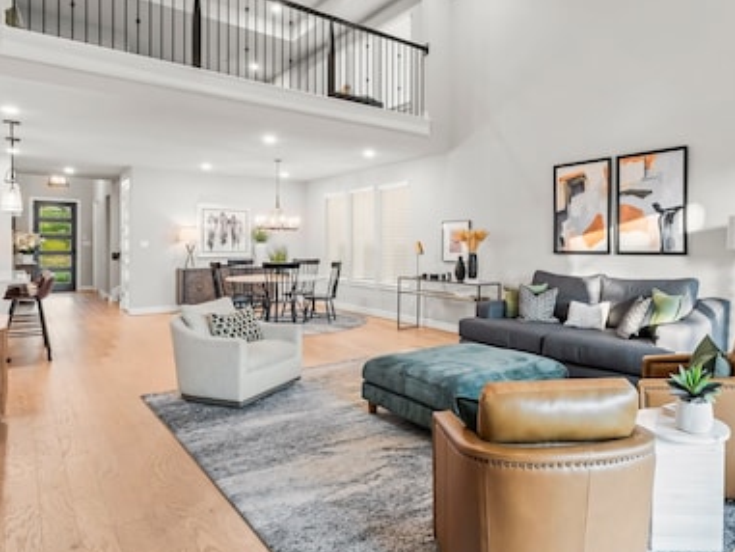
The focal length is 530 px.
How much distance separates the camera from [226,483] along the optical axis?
2.93 meters

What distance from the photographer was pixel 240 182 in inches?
419

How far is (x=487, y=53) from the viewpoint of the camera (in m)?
6.61

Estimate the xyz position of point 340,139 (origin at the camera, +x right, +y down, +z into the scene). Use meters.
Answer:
(-0.29, -1.75, 6.82)

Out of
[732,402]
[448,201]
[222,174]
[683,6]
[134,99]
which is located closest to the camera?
[732,402]

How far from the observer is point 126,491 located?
2.95m

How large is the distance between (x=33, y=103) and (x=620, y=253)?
592 centimetres

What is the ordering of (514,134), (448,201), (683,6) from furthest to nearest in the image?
1. (448,201)
2. (514,134)
3. (683,6)

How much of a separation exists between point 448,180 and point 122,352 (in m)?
4.48

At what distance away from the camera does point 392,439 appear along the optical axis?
343cm

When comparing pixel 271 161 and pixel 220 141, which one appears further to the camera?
pixel 271 161

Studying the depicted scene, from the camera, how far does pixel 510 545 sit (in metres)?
1.54

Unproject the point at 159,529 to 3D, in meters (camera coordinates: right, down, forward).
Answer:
(-0.86, 1.09, 2.55)

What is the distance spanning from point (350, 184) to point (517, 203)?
4.34m

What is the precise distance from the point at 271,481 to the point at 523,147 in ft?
15.6

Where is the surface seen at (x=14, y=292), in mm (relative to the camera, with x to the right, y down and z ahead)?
(-3781, 149, 6642)

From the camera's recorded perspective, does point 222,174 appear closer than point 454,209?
No

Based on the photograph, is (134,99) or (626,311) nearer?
(626,311)

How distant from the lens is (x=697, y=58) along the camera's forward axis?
14.0 ft

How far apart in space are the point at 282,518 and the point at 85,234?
1329cm

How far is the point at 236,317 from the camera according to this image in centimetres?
456

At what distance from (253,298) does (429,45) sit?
480 cm

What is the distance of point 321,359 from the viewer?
5.74 metres
